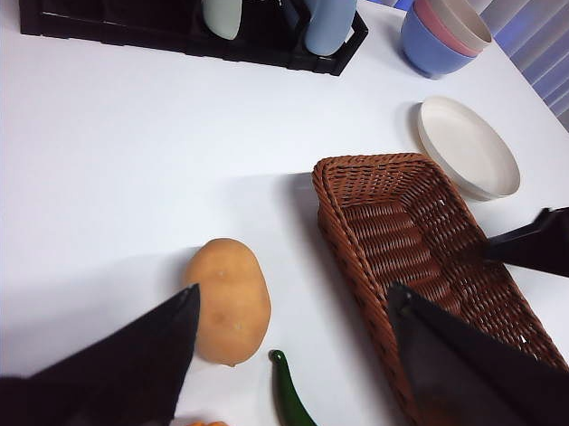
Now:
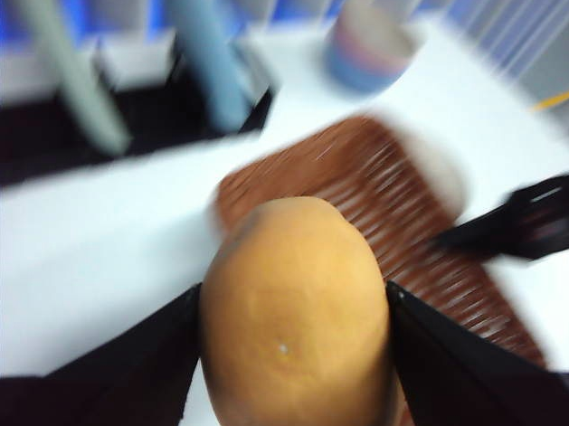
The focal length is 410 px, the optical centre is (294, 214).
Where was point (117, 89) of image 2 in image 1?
out of view
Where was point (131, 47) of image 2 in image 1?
out of view
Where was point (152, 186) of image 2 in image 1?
[244, 88]
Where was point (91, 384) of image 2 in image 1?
on the gripper
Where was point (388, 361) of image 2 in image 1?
on the gripper
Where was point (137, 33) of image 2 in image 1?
out of view
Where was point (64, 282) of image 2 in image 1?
[160, 142]
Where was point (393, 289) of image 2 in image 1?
on the gripper
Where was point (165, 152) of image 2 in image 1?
[257, 63]
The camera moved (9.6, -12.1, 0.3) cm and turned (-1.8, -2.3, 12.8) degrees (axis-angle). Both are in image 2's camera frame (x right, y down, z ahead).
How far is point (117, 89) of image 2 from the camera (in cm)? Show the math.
In image 1: out of view, so can't triangulate
Depth ≈ 54.6 cm
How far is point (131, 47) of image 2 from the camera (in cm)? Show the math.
In image 1: out of view, so can't triangulate
Depth ≈ 60.6 cm
